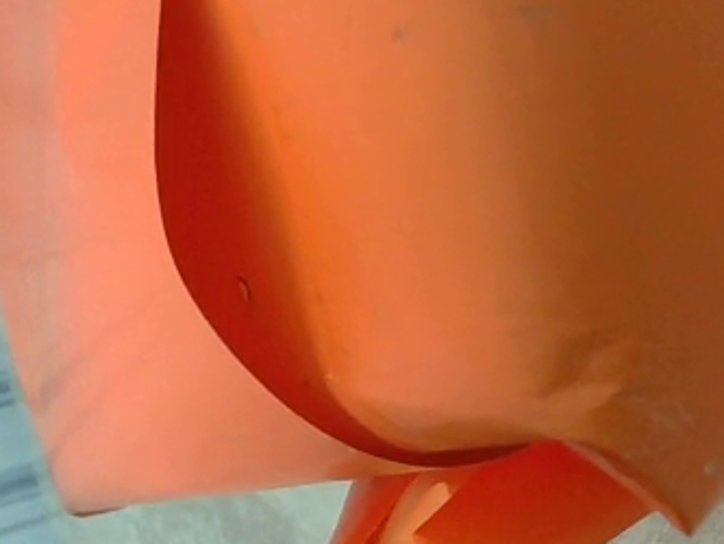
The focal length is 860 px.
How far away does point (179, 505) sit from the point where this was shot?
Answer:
15.0 in
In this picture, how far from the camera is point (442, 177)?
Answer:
2.4 in
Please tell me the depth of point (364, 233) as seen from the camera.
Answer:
2.7 in
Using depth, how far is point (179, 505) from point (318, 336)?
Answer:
12.9 in
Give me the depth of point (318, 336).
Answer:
3.0 in
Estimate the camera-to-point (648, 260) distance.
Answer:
2.3 in
